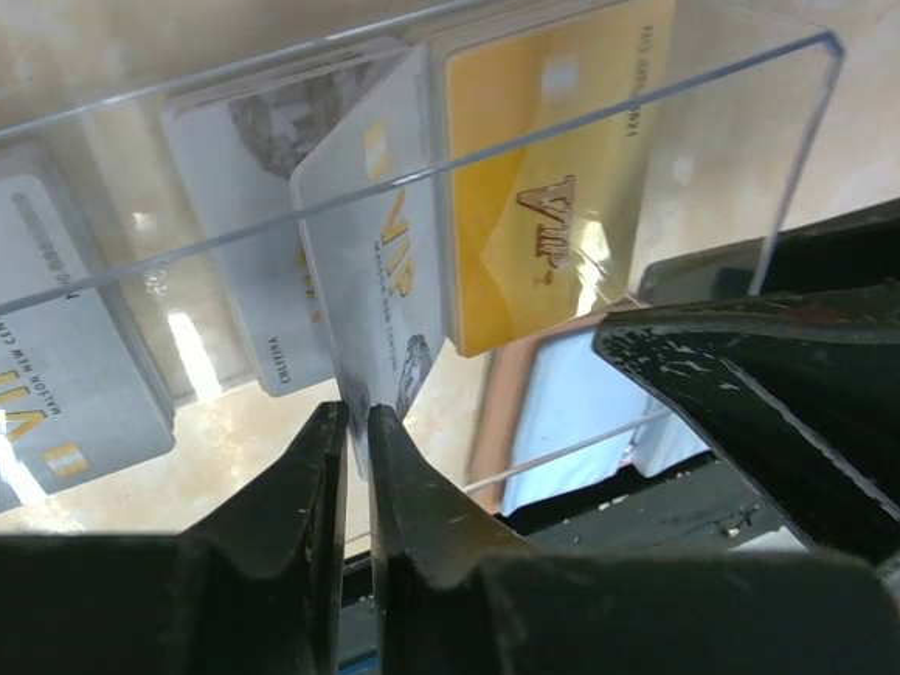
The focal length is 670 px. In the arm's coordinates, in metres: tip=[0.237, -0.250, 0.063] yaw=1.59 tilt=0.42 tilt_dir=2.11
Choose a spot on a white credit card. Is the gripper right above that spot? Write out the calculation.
White credit card: pixel (373, 238)
Where the gripper would land: (306, 332)
Offset right in the image ≈ 0.007 m
Offset up in the image ≈ 0.041 m
Image right, in the arm's axes = (cos(yaw), sin(yaw)) = (cos(1.59), sin(1.59)) = (-0.019, 1.000)
Image up, in the arm's axes = (-sin(yaw), cos(yaw)) = (-1.000, -0.019)
Move = offset right × image right + offset up × image up = 0.007 × (-0.019, 1.000) + 0.041 × (-1.000, -0.019) = (-0.041, 0.006) m
Goal = tip + move = (0.237, -0.250) + (-0.041, 0.006) = (0.196, -0.244) m
Distance to move = √((-0.041)² + 0.006²) = 0.041 m
Lined up (within 0.02 m)? 0.041 ≥ 0.02, so no
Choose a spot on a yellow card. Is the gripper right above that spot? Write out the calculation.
Yellow card: pixel (546, 199)
Where the gripper would land: (306, 332)
Offset right in the image ≈ 0.059 m
Offset up in the image ≈ 0.033 m
Image right, in the arm's axes = (cos(yaw), sin(yaw)) = (cos(1.59), sin(1.59)) = (-0.019, 1.000)
Image up, in the arm's axes = (-sin(yaw), cos(yaw)) = (-1.000, -0.019)
Move = offset right × image right + offset up × image up = 0.059 × (-0.019, 1.000) + 0.033 × (-1.000, -0.019) = (-0.034, 0.058) m
Goal = tip + move = (0.237, -0.250) + (-0.034, 0.058) = (0.203, -0.192) m
Distance to move = √((-0.034)² + 0.058²) = 0.067 m
Lined up (within 0.02 m)? 0.067 ≥ 0.02, so no
